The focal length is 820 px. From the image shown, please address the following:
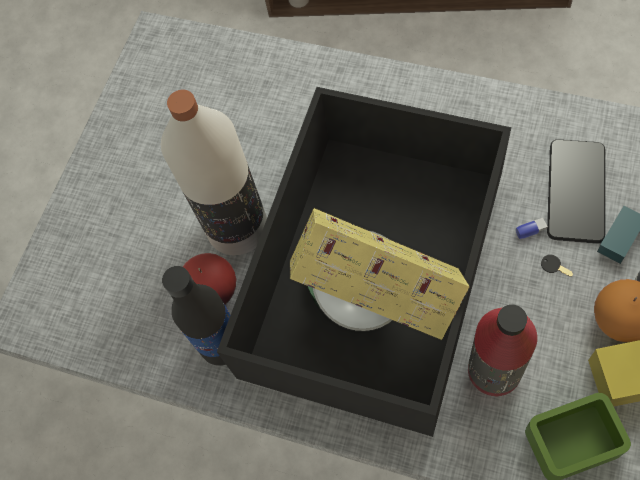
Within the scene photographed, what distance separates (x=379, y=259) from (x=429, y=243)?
209mm

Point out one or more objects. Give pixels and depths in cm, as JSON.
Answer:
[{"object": "box", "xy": [377, 274], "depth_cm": 92.1}, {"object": "tray", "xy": [577, 437], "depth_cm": 98.5}]

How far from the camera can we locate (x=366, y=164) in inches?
46.01

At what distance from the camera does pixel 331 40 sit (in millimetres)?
2151

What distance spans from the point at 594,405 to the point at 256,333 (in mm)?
428

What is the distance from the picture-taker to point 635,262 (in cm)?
107.1

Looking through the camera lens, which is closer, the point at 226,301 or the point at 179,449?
the point at 226,301

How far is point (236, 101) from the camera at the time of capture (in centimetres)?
124.0

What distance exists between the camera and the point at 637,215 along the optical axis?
107.3cm

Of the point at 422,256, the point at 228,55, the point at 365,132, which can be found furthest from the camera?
the point at 228,55

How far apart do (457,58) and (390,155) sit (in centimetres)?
101.0

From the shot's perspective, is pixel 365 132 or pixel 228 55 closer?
pixel 365 132

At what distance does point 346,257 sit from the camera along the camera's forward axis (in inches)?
36.00

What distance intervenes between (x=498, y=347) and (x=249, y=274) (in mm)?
306

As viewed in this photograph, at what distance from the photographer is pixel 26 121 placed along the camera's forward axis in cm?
214.2

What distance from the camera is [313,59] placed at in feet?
4.125

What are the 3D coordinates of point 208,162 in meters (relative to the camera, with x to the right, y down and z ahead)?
(-0.125, -0.087, 0.917)

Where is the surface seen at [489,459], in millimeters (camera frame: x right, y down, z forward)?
(204, 264, 987)
